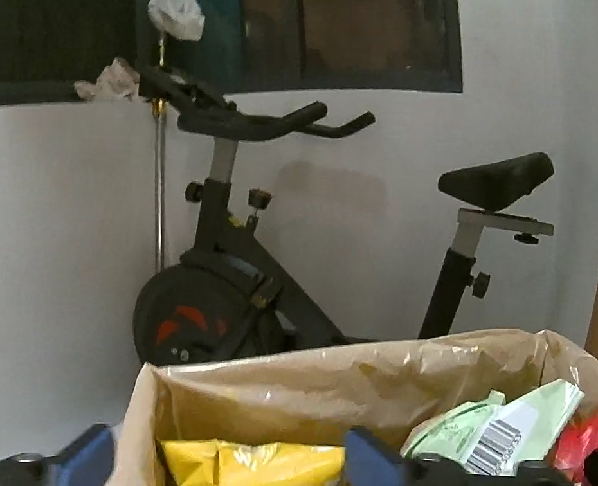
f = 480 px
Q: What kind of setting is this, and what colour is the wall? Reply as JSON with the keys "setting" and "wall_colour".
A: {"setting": "indoor room", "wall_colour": "white"}
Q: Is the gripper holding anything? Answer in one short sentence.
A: No, the gripper doesn't appear to be holding anything.
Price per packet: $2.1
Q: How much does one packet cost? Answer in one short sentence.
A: One packet costs $2.1.
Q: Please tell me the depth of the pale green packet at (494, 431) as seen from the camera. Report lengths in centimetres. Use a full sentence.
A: The image puts the pale green packet at (494, 431) at a depth of 19.0 cm.
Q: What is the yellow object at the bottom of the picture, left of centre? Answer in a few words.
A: A shiny yellow packet
